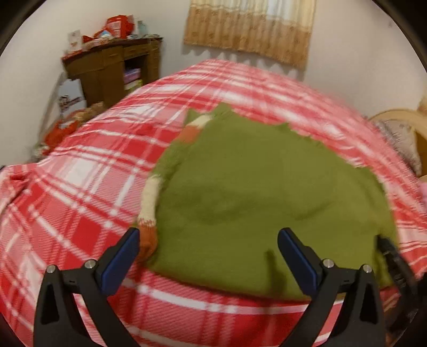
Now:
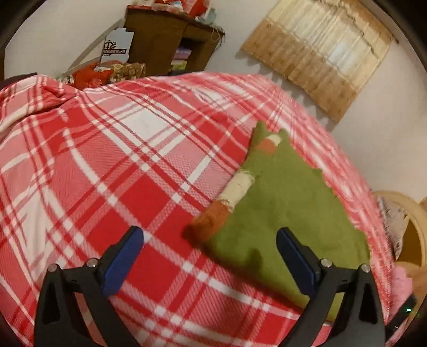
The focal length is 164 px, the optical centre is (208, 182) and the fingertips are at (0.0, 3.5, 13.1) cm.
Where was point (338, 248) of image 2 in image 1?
[331, 203]
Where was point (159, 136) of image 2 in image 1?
[90, 177]
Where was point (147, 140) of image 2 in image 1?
[82, 185]
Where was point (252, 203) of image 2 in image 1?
[176, 205]
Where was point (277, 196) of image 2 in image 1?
[206, 183]
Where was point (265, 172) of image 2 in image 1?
[181, 164]
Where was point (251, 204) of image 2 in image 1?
[175, 206]
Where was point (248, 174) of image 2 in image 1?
[156, 178]
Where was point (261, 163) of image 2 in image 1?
[173, 157]
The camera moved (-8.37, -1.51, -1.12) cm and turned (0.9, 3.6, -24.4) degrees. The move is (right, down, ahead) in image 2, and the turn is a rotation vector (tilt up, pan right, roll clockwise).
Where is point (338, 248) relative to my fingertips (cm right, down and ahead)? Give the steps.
In image 1: (331, 203)
Lens distortion: too large to triangulate
Estimated depth ≈ 17.2 cm
Right of the camera ≈ 19.4 cm
Down from the camera ≈ 9.9 cm
Offset = (right, down, depth) - fingertips = (19.4, 9.9, 17.2) - (0.0, 3.5, 13.1) = (19.4, 6.4, 4.1) cm
Is that point where the fingertips would close? no
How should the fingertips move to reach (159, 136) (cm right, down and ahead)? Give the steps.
In image 1: (90, 177)
Lens distortion: too large to triangulate
Estimated depth ≈ 15.8 cm
Right of the camera ≈ -5.0 cm
Down from the camera ≈ -4.7 cm
Offset = (right, down, depth) - fingertips = (-5.0, -4.7, 15.8) - (0.0, 3.5, 13.1) = (-5.0, -8.2, 2.7) cm
Is that point where the fingertips would close? no
